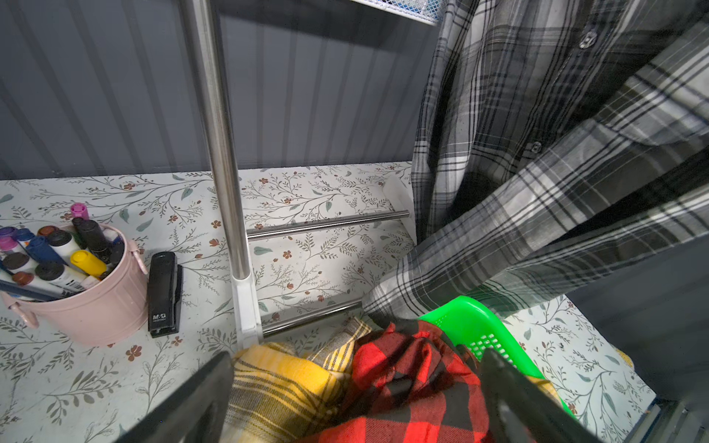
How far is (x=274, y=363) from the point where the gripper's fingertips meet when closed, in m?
0.185

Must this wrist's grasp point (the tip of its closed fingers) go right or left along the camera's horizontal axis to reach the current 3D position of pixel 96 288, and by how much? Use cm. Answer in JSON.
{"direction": "left", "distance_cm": 26.1}

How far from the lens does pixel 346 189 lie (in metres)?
0.618

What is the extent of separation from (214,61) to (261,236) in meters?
0.322

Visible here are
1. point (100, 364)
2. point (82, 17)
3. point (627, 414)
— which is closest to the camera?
point (100, 364)

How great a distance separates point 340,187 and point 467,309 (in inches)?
14.80

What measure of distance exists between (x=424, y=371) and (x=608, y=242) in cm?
19.0

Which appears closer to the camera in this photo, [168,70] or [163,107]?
[168,70]

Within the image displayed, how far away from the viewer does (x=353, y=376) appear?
9.96 inches

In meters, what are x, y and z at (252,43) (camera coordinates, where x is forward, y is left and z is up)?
(0.417, 0.172, 0.280)

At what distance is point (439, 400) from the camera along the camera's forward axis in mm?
211

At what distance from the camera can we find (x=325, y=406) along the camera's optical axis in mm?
240

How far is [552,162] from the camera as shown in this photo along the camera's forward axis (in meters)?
0.207

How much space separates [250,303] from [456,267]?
0.897 feet

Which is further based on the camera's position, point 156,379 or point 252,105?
point 252,105

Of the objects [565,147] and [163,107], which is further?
[163,107]

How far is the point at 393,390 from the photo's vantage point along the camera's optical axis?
0.223 meters

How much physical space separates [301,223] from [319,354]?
294mm

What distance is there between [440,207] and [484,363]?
0.893 ft

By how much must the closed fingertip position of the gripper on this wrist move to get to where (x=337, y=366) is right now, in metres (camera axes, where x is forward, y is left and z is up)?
(0.163, 0.017, -0.090)

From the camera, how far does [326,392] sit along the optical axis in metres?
0.240

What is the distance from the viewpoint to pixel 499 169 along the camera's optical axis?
0.988 feet

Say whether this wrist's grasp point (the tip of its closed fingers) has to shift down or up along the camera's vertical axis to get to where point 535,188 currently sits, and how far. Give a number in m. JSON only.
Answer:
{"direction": "up", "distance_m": 0.077}

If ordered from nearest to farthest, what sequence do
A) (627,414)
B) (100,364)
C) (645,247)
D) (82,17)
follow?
(645,247) → (100,364) → (82,17) → (627,414)

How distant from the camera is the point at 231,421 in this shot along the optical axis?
0.220 meters

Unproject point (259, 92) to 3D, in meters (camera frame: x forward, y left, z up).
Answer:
(0.474, 0.182, 0.231)

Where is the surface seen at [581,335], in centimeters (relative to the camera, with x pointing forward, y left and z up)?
(52.1, -47.8, -22.4)
